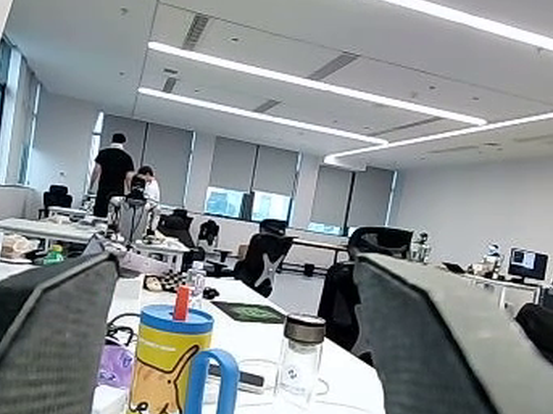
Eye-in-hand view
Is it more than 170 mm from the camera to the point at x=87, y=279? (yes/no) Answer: no
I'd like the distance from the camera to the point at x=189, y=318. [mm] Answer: 521
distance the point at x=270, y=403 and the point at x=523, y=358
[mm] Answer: 852
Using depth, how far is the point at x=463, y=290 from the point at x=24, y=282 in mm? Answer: 66
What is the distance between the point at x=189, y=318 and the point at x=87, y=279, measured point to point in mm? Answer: 457
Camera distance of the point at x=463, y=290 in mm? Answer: 75
